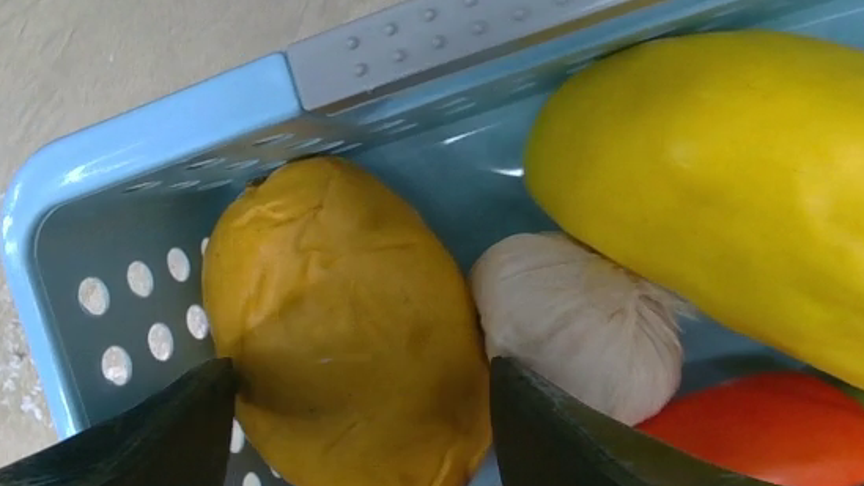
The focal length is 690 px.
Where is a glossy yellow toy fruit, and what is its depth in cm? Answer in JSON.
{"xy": [792, 175], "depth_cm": 11.4}
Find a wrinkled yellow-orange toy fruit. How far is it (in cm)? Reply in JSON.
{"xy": [332, 282], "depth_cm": 14.4}
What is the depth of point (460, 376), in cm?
15.0
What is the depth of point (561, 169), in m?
0.143
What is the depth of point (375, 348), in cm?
14.3
